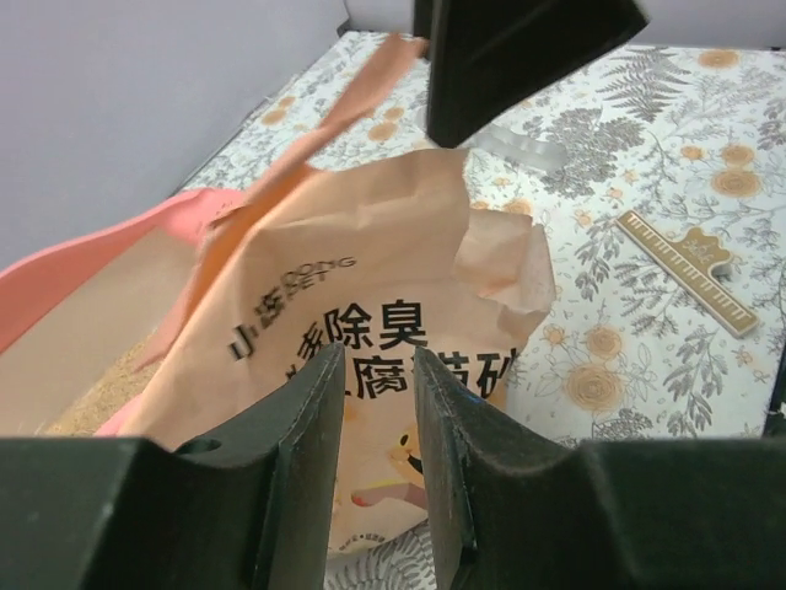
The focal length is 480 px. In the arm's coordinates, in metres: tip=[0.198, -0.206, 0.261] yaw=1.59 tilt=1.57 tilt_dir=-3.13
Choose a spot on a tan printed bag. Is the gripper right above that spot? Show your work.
Tan printed bag: at (372, 257)
Spot straight below the gripper: (465, 541)
Error right in the image ≈ -0.008 m
Error up in the image ≈ 0.062 m
Image right, in the arm's axes = (cos(yaw), sin(yaw)) = (cos(1.59), sin(1.59)) = (-0.019, 1.000)
Image up, in the arm's axes = (-sin(yaw), cos(yaw)) = (-1.000, -0.019)
Move = error right * image right + error up * image up = -0.008 * (-0.019, 1.000) + 0.062 * (-1.000, -0.019) = (-0.062, -0.009) m
Goal = tip + move = (0.198, -0.206) + (-0.062, -0.009) = (0.136, -0.215) m
Length of the move = sqrt((-0.062)^2 + (-0.009)^2) = 0.063 m
Lined up (within 0.02 m)? 0.063 >= 0.02, so no
